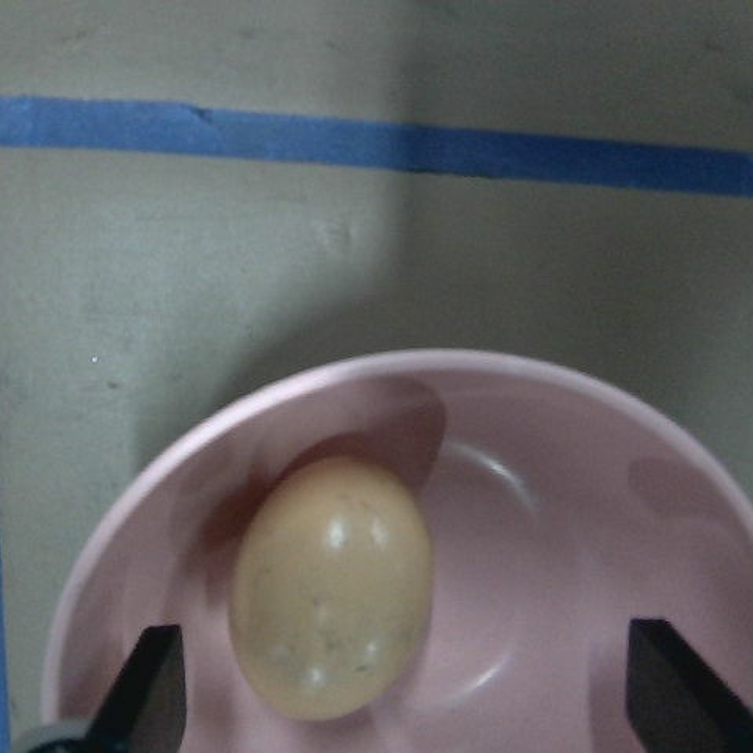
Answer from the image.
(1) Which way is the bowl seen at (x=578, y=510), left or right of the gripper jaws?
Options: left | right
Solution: right
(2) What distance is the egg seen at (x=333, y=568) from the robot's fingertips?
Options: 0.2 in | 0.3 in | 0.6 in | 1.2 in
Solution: 1.2 in
